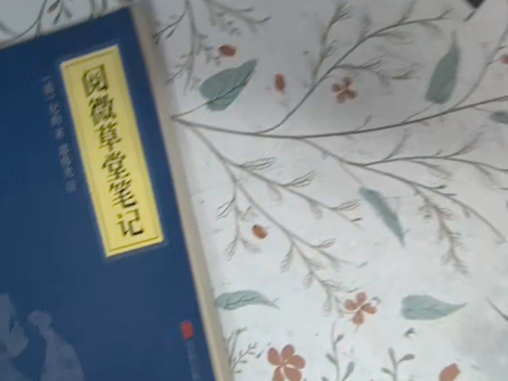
- Which has the shorter real-world length, the blue book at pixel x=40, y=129 or the yellow label?
A. the blue book
B. the yellow label
- B.
- which direction does the blue book need to be dragged to reach the yellow label, right or left?
A. left
B. right
- B.
